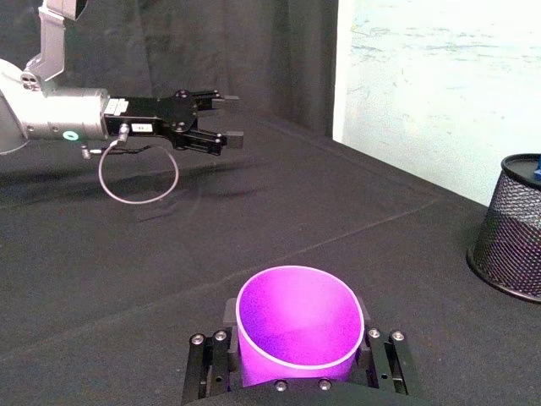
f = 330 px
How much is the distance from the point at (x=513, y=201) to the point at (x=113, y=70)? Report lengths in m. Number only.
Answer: 0.747
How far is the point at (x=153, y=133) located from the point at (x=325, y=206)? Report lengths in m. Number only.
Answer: 0.220
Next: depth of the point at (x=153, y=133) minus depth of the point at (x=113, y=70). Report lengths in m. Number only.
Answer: -0.337
